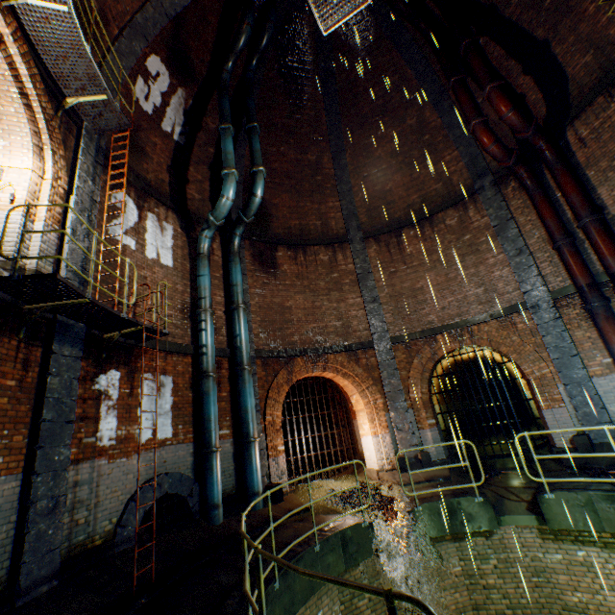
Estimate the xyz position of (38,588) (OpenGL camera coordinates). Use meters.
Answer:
(-3.94, -4.13, -4.52)

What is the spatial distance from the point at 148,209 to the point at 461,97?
10.8 m

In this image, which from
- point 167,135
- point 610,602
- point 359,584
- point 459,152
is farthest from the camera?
point 459,152

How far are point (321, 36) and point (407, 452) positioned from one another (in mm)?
16545

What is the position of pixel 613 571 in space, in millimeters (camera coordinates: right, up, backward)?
(6104, -5261, -6133)

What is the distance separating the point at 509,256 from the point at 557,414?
17.5ft

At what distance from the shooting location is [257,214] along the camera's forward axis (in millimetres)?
13445

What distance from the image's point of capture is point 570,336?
31.1 ft

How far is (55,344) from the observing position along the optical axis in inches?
218

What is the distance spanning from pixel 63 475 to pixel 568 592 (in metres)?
10.2

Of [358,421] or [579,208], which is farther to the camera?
[358,421]

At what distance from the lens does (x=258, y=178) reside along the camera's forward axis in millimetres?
10562

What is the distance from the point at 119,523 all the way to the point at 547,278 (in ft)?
43.8

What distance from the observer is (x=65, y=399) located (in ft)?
18.2

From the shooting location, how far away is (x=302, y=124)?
1414 centimetres

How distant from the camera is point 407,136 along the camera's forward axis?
13.8m

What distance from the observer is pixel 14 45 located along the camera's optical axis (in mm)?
5523

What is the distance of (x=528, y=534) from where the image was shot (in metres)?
7.03

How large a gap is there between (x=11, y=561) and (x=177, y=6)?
46.9 ft

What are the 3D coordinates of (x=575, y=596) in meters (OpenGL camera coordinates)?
(5.57, -6.01, -6.40)

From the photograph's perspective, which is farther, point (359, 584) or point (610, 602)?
point (610, 602)

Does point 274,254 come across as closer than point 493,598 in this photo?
No

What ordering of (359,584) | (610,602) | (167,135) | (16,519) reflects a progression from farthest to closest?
1. (167,135)
2. (610,602)
3. (16,519)
4. (359,584)
